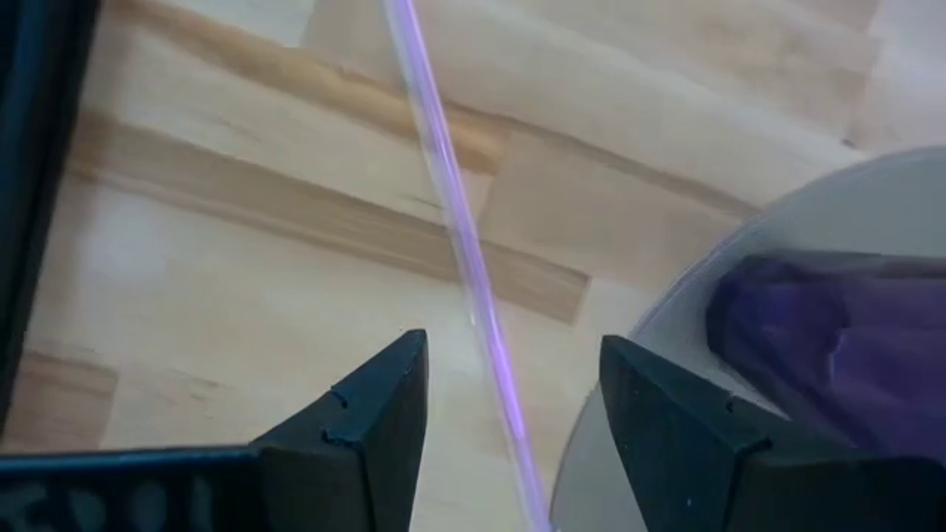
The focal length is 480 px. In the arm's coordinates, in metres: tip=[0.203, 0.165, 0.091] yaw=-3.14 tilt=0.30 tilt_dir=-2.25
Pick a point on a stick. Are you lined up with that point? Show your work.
Stick: at (463, 237)
Where the gripper would land: (464, 294)
Gap right in the picture ≈ 0.000 m
Gap up in the picture ≈ 0.022 m
Picture right, in the arm's axes = (cos(yaw), sin(yaw)) = (cos(-3.14), sin(-3.14)) = (-1.000, -0.002)
Picture up, in the arm's axes = (-sin(yaw), cos(yaw)) = (0.002, -1.000)
Move = gap right × picture right + gap up × picture up = 0.000 × (-1.000, -0.002) + 0.022 × (0.002, -1.000) = (0.000, -0.022) m
Goal = tip + move = (0.203, 0.165) + (0.000, -0.022) = (0.203, 0.143) m
Length of the move = √(0.000² + (-0.022)²) = 0.022 m
Lined up (within 0.02 m)? 0.022 ≥ 0.02, so no
